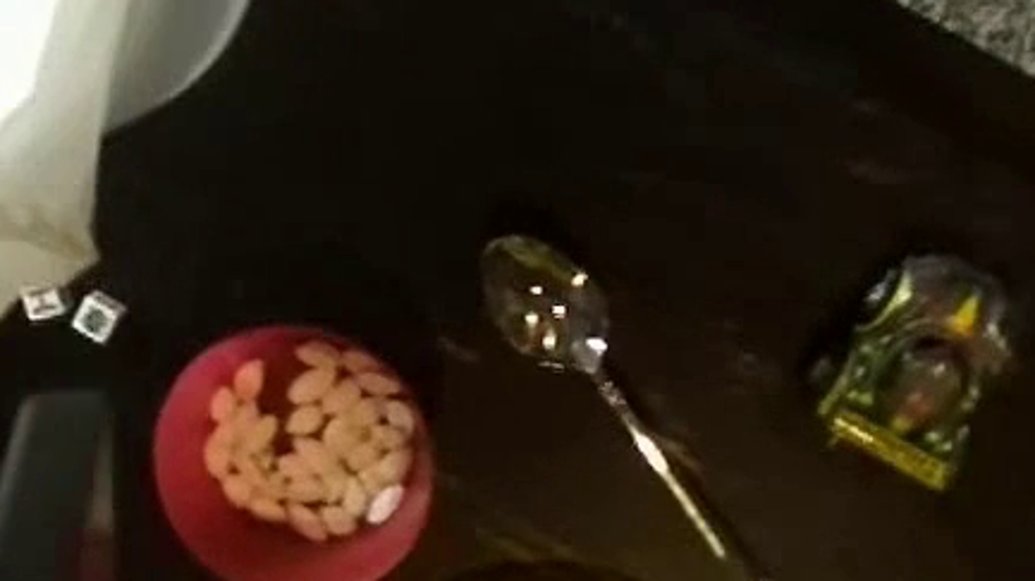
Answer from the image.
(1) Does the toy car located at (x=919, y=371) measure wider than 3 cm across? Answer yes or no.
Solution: Yes.
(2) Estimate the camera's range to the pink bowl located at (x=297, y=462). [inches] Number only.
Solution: 31.3
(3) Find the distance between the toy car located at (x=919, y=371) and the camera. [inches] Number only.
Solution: 27.8
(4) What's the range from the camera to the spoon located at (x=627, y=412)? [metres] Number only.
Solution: 0.753
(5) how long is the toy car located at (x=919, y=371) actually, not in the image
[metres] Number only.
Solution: 0.086
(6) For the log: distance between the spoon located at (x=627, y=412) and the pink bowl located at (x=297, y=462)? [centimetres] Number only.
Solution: 14.9
